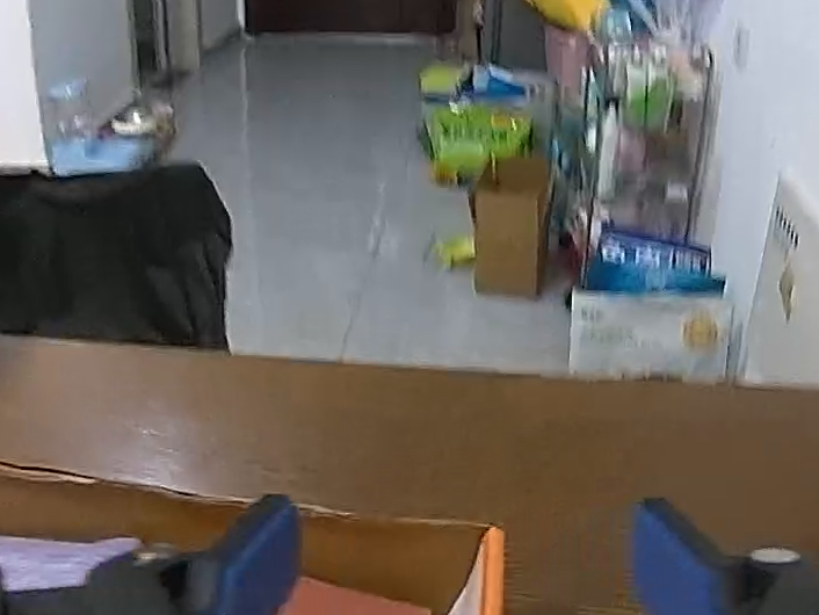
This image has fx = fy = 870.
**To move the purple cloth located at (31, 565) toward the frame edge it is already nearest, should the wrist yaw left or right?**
right

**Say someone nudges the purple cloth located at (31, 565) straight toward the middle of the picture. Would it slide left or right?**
right

